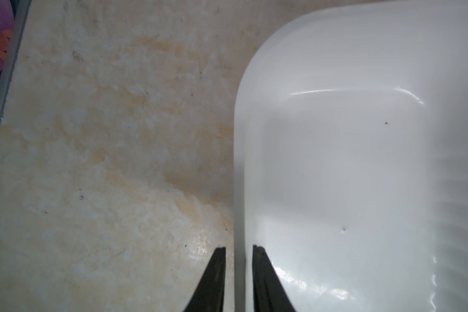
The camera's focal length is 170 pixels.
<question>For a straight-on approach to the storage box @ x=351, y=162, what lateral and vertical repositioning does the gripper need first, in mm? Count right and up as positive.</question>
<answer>+82, +24</answer>
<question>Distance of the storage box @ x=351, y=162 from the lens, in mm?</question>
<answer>134</answer>
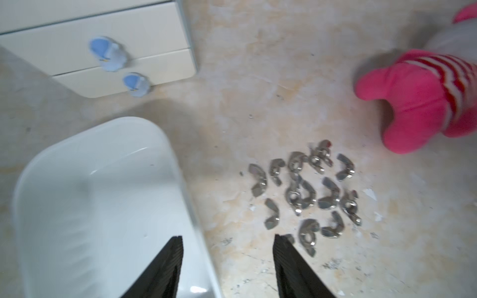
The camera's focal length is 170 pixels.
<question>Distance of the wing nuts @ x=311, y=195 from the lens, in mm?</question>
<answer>222</answer>
